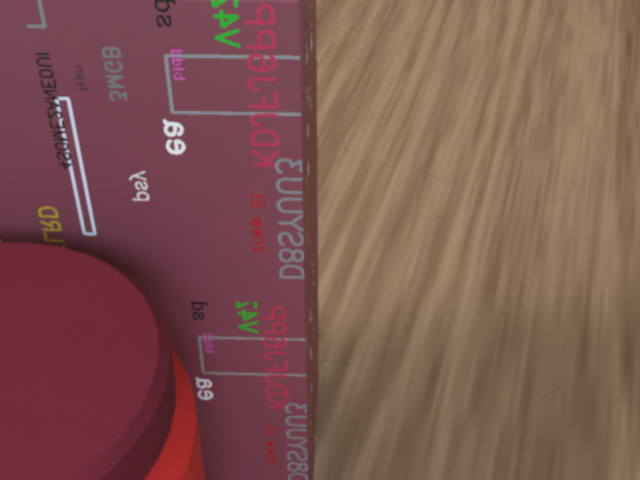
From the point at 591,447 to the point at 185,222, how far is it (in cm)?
18.8

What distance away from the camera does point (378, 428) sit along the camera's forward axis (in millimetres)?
333

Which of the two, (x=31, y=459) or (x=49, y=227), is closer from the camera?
(x=31, y=459)

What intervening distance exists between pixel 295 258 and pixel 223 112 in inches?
1.62

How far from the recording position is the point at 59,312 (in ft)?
0.606

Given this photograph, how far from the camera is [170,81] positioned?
187mm

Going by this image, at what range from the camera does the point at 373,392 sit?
0.346m

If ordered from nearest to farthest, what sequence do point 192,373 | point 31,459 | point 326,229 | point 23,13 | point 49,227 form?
point 31,459, point 23,13, point 49,227, point 192,373, point 326,229

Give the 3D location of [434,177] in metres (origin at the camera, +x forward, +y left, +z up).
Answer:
(0.454, -0.056, 0.030)

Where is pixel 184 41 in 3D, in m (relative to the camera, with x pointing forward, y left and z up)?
(0.181, 0.026, 0.039)

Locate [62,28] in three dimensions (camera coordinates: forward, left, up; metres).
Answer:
(0.180, 0.050, 0.041)

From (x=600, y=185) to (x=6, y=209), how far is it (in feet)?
1.037

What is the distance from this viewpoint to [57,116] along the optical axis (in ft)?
0.633

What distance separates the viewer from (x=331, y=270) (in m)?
0.400

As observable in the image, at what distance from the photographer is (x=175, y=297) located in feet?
0.734

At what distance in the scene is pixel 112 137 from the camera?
7.70 inches

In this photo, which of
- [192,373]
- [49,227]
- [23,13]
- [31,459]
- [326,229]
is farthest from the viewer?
[326,229]

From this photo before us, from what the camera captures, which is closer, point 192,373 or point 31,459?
point 31,459

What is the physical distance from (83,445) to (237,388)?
0.086 m

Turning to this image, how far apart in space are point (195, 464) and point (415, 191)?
0.275 meters

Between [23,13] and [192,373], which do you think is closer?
[23,13]

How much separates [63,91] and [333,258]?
22.8cm

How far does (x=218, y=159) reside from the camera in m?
0.198
